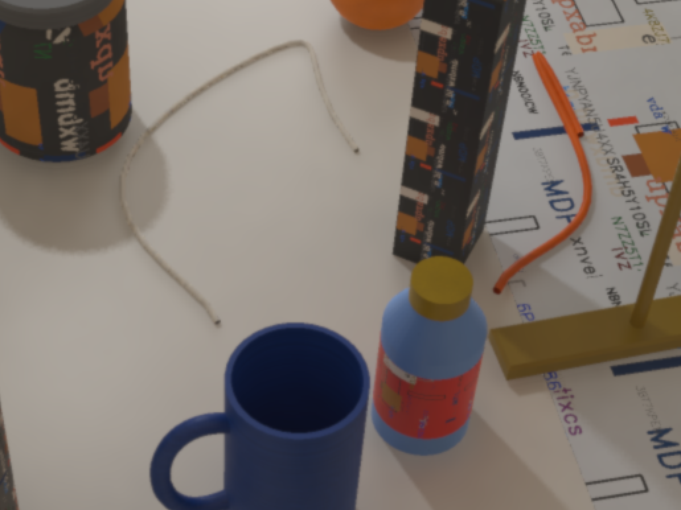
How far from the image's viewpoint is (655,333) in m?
0.877

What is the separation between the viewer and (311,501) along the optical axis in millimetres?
735

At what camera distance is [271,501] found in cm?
73.5

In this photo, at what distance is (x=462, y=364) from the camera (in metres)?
0.777

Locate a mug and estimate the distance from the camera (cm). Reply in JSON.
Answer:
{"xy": [273, 471], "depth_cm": 71.6}

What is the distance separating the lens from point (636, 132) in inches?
39.35

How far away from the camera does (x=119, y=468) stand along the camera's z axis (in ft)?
2.668

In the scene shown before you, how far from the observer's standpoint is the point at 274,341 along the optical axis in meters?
0.741

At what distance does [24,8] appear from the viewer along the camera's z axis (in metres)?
0.866
